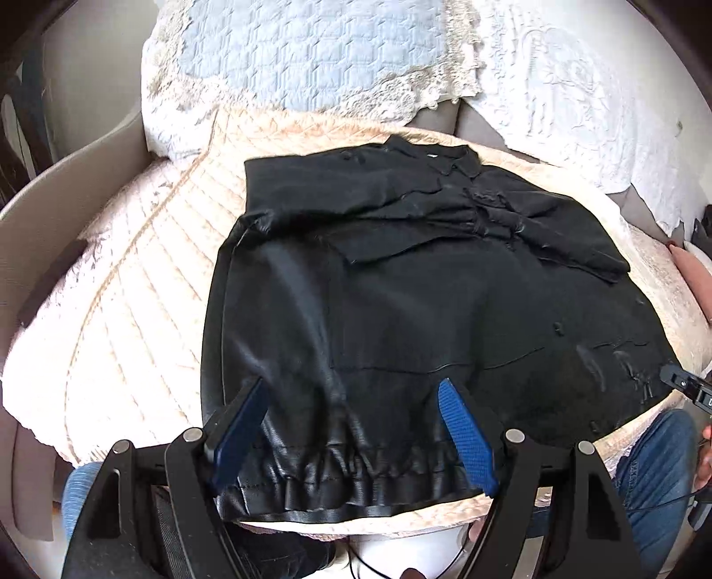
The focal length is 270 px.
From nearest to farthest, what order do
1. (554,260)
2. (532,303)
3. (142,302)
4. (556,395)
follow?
1. (556,395)
2. (142,302)
3. (532,303)
4. (554,260)

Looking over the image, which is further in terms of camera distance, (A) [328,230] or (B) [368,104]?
(B) [368,104]

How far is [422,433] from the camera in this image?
132 mm

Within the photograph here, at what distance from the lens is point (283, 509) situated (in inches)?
4.34

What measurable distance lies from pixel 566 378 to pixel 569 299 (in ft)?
0.41

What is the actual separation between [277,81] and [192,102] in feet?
0.62

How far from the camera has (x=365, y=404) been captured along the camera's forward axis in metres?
0.14

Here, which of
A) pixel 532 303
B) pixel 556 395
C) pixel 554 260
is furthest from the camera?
pixel 554 260

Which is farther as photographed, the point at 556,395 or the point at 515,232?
the point at 515,232

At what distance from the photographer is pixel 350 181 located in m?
0.33

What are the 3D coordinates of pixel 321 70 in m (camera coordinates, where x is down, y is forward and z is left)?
(-0.444, 0.375, 0.057)

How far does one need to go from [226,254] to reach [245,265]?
1.08 inches

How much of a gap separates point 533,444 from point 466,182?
430 millimetres

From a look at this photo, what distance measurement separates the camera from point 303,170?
0.32m

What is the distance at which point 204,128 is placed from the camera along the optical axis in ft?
1.36

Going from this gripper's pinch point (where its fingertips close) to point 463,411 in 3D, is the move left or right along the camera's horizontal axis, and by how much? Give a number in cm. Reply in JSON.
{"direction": "right", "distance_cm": 3.9}

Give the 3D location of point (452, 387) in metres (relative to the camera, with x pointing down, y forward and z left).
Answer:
(0.032, 0.098, -0.039)

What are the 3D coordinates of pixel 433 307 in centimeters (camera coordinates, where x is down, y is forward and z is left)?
(0.3, 19.1, -5.8)

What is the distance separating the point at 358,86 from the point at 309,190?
310 millimetres

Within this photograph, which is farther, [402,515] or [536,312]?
[536,312]

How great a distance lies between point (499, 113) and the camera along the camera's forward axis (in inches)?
17.43

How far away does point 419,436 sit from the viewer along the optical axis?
0.13 meters

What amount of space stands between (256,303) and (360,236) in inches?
4.35

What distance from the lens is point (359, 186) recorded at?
31.4 centimetres

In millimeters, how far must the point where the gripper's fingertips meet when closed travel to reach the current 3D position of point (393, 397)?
30

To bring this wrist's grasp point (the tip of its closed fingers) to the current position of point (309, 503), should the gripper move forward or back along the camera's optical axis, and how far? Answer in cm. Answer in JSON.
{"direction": "back", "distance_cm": 1.9}

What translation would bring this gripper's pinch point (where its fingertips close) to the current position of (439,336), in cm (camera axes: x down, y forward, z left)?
(-1.4, 4.3, -5.8)
